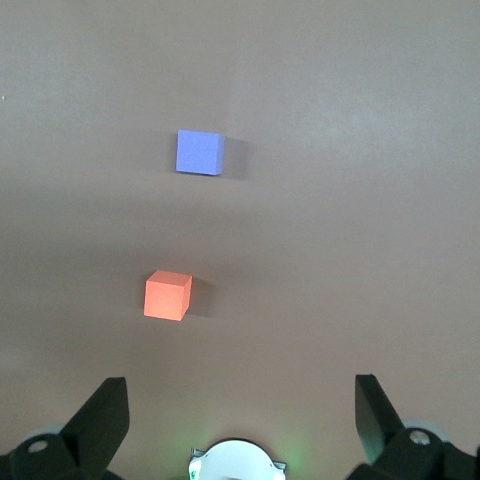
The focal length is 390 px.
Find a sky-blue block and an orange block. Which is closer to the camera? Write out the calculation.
Sky-blue block: at (201, 149), depth ~ 56.3 cm
Orange block: at (168, 289), depth ~ 62.2 cm
Compare the depths: 56.3 < 62.2
Answer: sky-blue block
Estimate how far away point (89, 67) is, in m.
0.603
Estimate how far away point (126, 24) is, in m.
0.585
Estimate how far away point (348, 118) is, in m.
0.600
